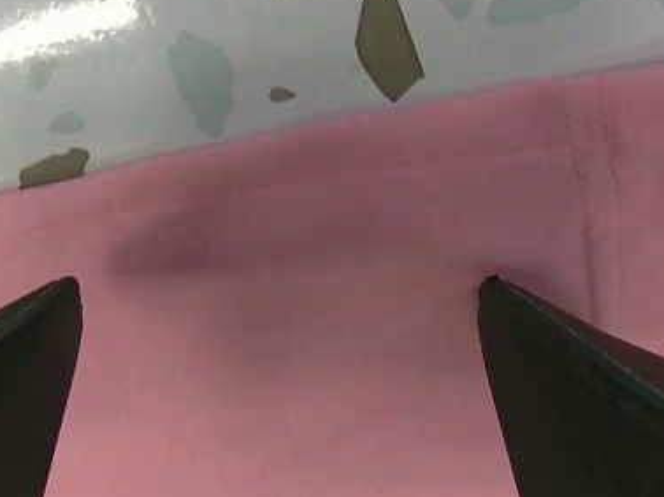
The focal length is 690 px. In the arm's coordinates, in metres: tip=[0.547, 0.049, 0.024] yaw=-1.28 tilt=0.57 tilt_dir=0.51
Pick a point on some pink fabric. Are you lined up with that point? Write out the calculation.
Pink fabric: pixel (283, 452)
Spot straight below the gripper: (283, 277)
Offset right in the image: about 0.000 m
Offset up in the image: about -0.050 m
Image right, in the arm's axes = (cos(yaw), sin(yaw)) = (cos(-1.28), sin(-1.28)) = (0.287, -0.958)
Image up, in the arm's axes = (-sin(yaw), cos(yaw)) = (0.958, 0.287)
Move = offset right * image right + offset up * image up = 0.000 * (0.287, -0.958) + (-0.050) * (0.958, 0.287) = (-0.048, -0.014) m
Goal = tip + move = (0.547, 0.049) + (-0.048, -0.014) = (0.499, 0.035) m
Length of the move = sqrt((-0.048)^2 + (-0.014)^2) = 0.050 m
Lined up (within 0.02 m)? 0.050 >= 0.02, so no
